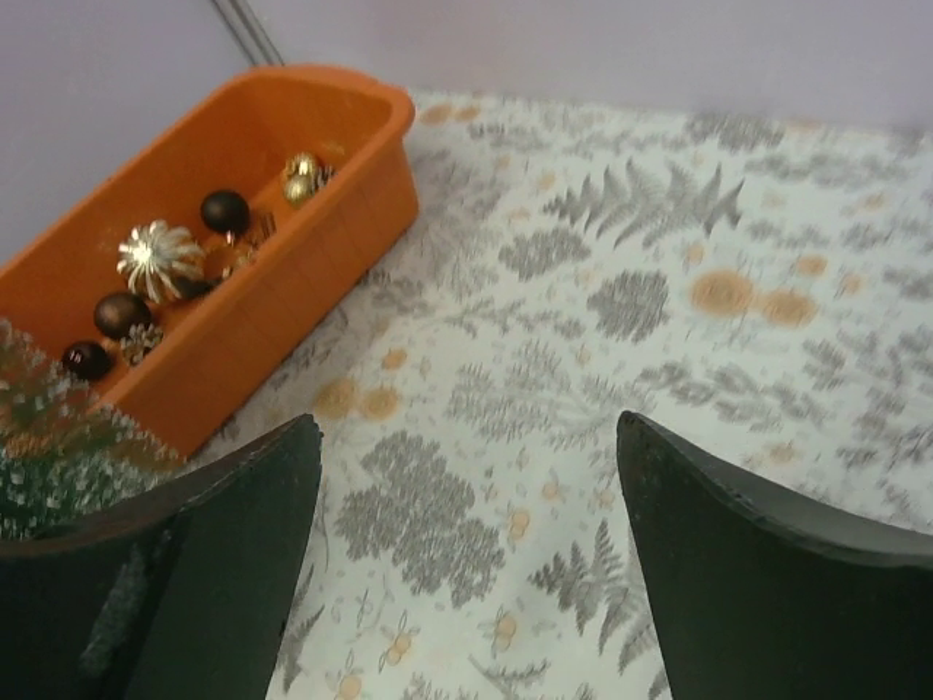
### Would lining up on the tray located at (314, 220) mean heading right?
No.

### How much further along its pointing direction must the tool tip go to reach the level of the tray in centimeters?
Roughly 24.9 centimeters.

